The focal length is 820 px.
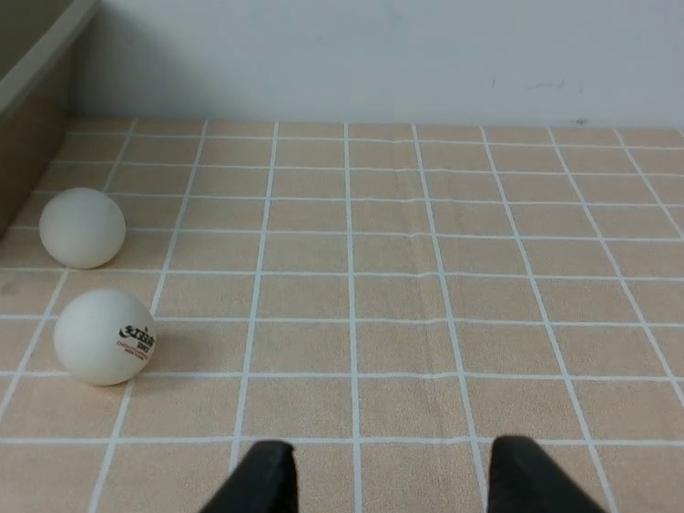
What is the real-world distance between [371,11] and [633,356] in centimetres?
29.3

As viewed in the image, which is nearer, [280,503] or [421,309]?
[280,503]

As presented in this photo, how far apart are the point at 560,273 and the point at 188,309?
0.638 ft

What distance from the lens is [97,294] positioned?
1.139 feet

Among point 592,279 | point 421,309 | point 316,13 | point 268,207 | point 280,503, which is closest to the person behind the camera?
point 280,503

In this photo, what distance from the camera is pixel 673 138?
584mm

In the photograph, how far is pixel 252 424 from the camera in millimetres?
337

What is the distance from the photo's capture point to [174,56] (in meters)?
0.565

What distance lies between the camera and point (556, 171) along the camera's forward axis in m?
0.534

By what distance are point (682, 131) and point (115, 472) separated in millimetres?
466

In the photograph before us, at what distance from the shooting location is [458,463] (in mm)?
322

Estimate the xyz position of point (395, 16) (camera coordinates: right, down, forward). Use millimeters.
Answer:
(36, -158, 552)

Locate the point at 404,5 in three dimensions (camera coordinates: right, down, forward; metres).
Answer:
(0.041, -0.164, 0.548)

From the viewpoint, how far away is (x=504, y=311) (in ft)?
1.332

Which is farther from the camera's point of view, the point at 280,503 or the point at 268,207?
the point at 268,207

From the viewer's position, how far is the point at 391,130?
581mm

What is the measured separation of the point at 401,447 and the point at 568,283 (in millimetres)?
151

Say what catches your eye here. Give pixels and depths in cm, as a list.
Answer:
- marked ball (105,335): 33.3 cm
